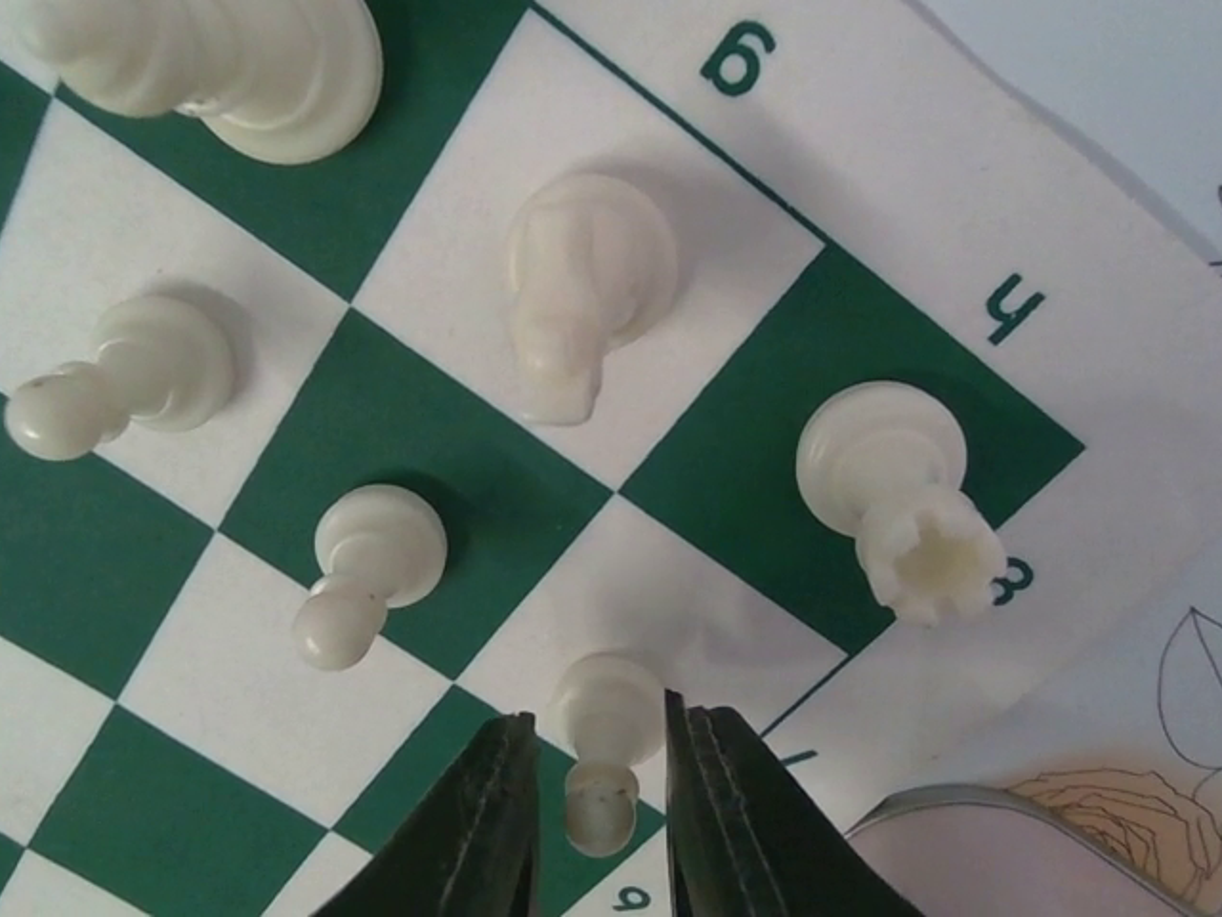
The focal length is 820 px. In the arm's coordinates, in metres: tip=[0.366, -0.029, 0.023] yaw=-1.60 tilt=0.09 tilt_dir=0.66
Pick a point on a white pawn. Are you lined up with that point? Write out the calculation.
White pawn: at (155, 381)
Spot straight below the gripper: (617, 757)
Offset right in the picture ≈ -0.049 m
Offset up in the picture ≈ 0.045 m
Picture right, in the arm's axes = (cos(yaw), sin(yaw)) = (cos(-1.60), sin(-1.60)) = (-0.029, -1.000)
Picture up, in the arm's axes = (-sin(yaw), cos(yaw)) = (1.000, -0.029)
Move = offset right * picture right + offset up * picture up = -0.049 * (-0.029, -1.000) + 0.045 * (1.000, -0.029) = (0.046, 0.048) m
Goal = tip + move = (0.366, -0.029) + (0.046, 0.048) = (0.412, 0.019) m
Length of the move = sqrt(0.046^2 + 0.048^2) = 0.066 m
Lined up (within 0.02 m)? 0.066 >= 0.02, so no
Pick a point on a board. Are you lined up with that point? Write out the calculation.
Board: at (77, 746)
Spot straight below the gripper: (617, 757)
Offset right in the picture ≈ -0.084 m
Offset up in the picture ≈ -0.016 m
Picture right, in the arm's axes = (cos(yaw), sin(yaw)) = (cos(-1.60), sin(-1.60)) = (-0.029, -1.000)
Picture up, in the arm's axes = (-sin(yaw), cos(yaw)) = (1.000, -0.029)
Move = offset right * picture right + offset up * picture up = -0.084 * (-0.029, -1.000) + (-0.016) * (1.000, -0.029) = (-0.014, 0.084) m
Goal = tip + move = (0.366, -0.029) + (-0.014, 0.084) = (0.352, 0.055) m
Length of the move = sqrt((-0.014)^2 + 0.084^2) = 0.085 m
Lined up (within 0.02 m)? 0.085 >= 0.02, so no
